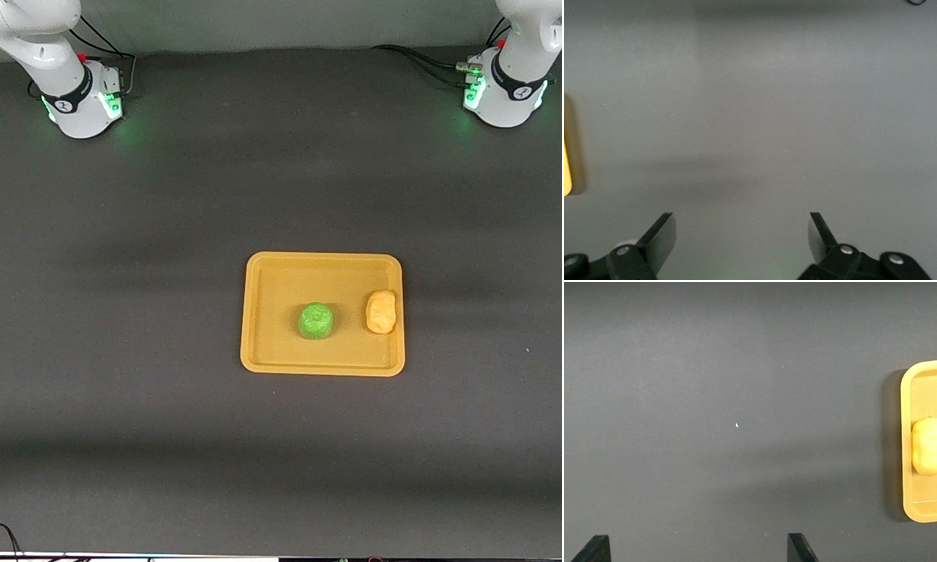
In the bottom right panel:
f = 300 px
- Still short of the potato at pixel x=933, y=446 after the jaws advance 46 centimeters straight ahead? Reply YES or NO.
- NO
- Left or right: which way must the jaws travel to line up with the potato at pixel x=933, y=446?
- right
